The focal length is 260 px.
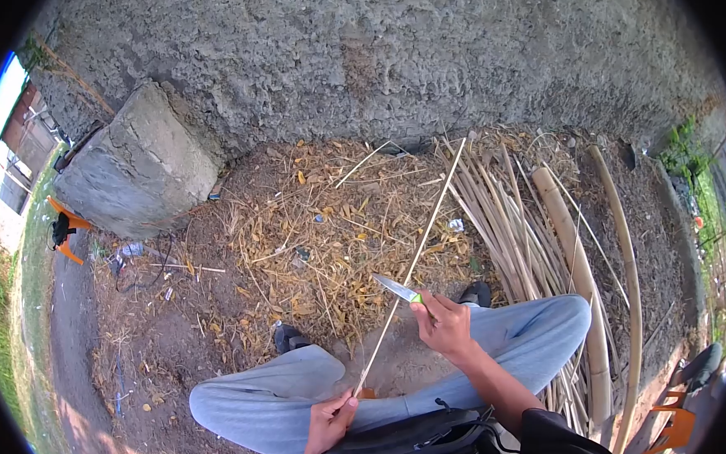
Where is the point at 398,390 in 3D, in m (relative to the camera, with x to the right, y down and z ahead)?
(0.112, 0.512, 0.683)

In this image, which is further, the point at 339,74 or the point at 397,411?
the point at 339,74

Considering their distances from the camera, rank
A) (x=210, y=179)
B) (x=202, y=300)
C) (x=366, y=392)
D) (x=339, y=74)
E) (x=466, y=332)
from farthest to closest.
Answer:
(x=210, y=179), (x=202, y=300), (x=339, y=74), (x=366, y=392), (x=466, y=332)

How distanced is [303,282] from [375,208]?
35.9 centimetres

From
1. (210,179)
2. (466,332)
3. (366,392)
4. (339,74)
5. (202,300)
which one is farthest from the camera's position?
(210,179)

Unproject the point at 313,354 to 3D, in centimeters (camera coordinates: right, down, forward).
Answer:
(-14.3, 36.4, 66.3)

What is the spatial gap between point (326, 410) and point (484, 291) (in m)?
0.642

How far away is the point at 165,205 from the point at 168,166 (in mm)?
172

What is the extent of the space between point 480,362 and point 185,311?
997mm

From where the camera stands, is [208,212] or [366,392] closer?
[366,392]

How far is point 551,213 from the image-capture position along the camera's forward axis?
0.805 m

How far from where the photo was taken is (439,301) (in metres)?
0.390

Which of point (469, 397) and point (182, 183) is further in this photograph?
point (182, 183)

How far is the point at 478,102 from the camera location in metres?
0.861

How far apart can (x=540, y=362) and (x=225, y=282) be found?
3.247 ft

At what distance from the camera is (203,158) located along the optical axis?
87.4 centimetres

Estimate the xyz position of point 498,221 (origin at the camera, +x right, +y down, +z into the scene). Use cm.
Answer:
(48.0, -2.2, 81.8)

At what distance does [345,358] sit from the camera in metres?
0.753

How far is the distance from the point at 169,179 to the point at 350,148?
0.700m

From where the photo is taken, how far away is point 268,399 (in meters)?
0.383

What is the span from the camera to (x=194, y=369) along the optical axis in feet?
2.406

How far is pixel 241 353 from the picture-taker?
0.766 m

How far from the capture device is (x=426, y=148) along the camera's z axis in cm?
106.5
